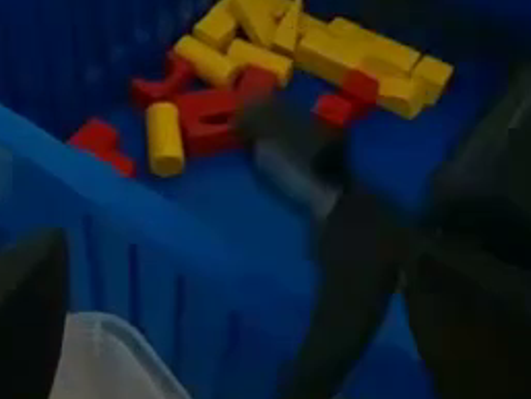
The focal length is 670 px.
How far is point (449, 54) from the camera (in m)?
0.613
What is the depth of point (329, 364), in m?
0.187
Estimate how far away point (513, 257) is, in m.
0.176
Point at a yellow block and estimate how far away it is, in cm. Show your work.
Location: (162, 114)
Edge pixels: (162, 102), (167, 176)
Size in pixels = √((167 − 162)² + (176 − 102)²) = 74 px
True size ≈ 6.6 cm
Depth = focal length × true size ÷ size in pixels = 670 × 6.6 ÷ 74 = 59.8 cm
